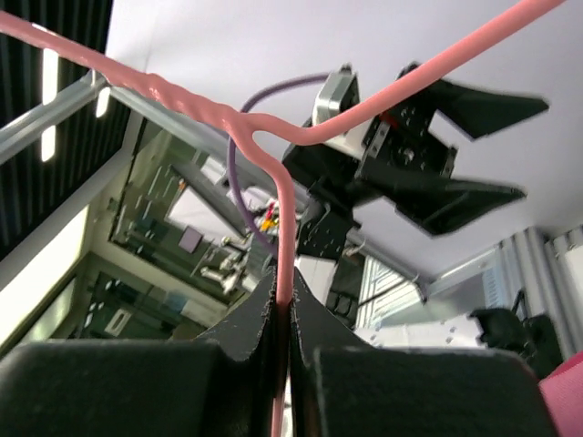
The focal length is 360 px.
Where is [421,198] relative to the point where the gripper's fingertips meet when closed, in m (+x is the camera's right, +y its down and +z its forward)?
(0.113, -0.039, 0.152)

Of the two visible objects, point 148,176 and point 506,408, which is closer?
point 506,408

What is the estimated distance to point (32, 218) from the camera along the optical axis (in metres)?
3.762

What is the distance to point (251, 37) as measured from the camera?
2.077 ft

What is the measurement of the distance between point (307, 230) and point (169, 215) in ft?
12.442

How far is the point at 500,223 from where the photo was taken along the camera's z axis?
2.483 feet

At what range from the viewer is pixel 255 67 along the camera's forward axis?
67.1 centimetres

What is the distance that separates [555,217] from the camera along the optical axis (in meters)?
0.709

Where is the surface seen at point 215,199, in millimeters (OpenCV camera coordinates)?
(-160, -46, 752)

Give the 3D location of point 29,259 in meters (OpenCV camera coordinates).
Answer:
(-2.826, 0.414, 3.808)

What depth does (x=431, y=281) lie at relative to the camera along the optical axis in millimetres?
925

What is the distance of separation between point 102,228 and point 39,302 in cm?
130.0

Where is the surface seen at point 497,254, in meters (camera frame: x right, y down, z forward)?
(0.454, 0.072, 0.778)

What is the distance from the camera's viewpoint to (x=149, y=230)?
4905 mm

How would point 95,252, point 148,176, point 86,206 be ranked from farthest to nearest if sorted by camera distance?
1. point 95,252
2. point 148,176
3. point 86,206

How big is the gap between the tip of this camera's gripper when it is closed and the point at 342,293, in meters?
2.905

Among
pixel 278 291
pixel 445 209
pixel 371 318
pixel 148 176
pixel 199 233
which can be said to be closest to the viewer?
pixel 278 291

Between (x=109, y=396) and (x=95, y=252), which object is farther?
(x=95, y=252)

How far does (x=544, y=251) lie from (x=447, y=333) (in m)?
0.328

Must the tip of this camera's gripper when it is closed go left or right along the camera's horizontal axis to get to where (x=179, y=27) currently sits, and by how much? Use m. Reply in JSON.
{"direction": "left", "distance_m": 0.203}

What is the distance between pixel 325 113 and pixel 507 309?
443mm

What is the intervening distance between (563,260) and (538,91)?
1.016 ft

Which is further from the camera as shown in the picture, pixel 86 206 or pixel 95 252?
pixel 95 252

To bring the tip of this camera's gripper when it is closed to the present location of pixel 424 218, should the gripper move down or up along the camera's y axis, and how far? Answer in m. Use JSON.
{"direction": "up", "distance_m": 0.022}

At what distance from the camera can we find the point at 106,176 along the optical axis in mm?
4394

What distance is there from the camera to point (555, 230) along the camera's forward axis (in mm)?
719

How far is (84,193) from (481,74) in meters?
4.613
